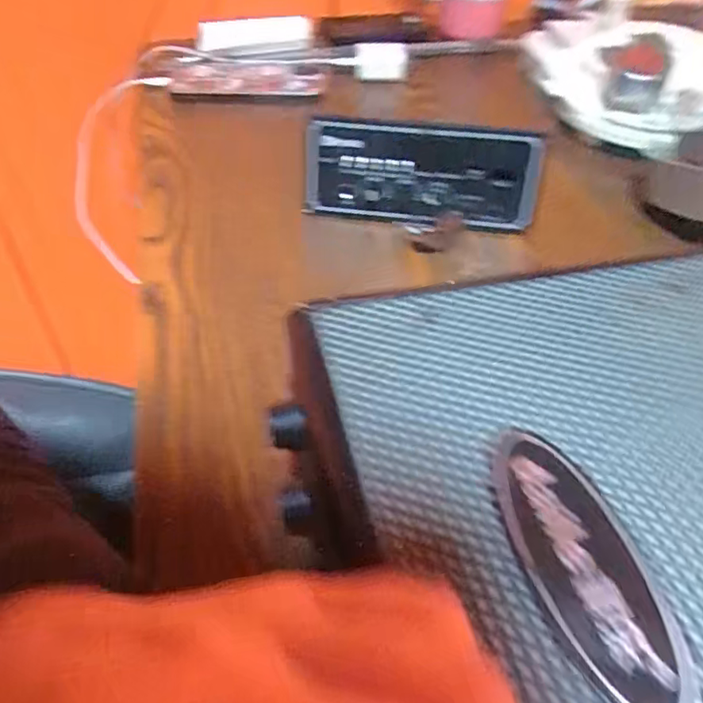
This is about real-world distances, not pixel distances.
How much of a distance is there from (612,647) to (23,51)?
0.87m

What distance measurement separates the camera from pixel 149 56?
546 millimetres

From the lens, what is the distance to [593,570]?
5.12 inches

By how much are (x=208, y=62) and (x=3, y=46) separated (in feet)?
1.24

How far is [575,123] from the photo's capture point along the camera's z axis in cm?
44.5

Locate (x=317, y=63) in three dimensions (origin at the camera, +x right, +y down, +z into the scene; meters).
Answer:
(-0.030, -0.259, 0.533)

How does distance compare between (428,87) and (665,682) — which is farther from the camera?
(428,87)

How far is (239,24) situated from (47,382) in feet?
1.17

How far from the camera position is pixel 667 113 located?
16.75 inches

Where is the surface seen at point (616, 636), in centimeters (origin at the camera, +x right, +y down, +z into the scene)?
(5.4, 5.8, 12.1)

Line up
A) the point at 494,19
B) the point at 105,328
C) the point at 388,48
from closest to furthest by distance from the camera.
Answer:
the point at 388,48 → the point at 494,19 → the point at 105,328

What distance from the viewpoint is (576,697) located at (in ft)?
0.38

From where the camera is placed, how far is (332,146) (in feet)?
1.20

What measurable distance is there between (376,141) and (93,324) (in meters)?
0.80

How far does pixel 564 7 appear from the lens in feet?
1.78

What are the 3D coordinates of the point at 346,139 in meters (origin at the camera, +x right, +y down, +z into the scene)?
(-0.003, -0.130, 0.361)

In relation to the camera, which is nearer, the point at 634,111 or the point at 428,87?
the point at 634,111

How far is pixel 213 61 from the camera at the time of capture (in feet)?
1.82

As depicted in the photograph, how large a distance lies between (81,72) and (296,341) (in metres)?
0.67

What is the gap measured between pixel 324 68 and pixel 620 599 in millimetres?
510

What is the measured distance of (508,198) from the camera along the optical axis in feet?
1.20

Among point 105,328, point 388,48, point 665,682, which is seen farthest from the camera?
point 105,328

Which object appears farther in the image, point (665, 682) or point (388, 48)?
point (388, 48)
